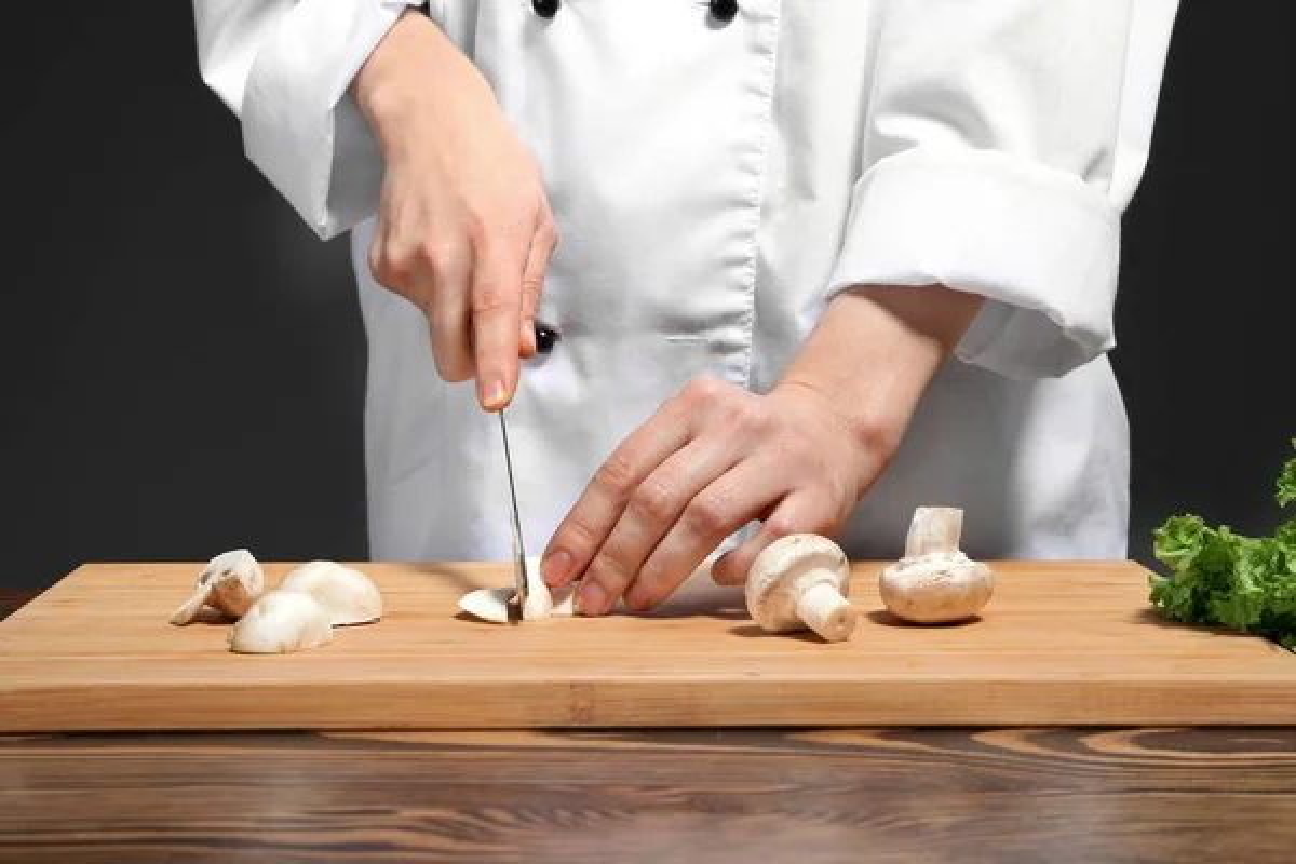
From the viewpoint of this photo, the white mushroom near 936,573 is 1.32 m away.
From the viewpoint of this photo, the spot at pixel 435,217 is 1.42 m away.
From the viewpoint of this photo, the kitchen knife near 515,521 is 1.38 m away.
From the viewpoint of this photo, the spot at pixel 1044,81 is 1.46 m away.
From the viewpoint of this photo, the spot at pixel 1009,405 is 1.53 m away.
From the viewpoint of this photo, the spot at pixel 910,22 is 1.47 m away.
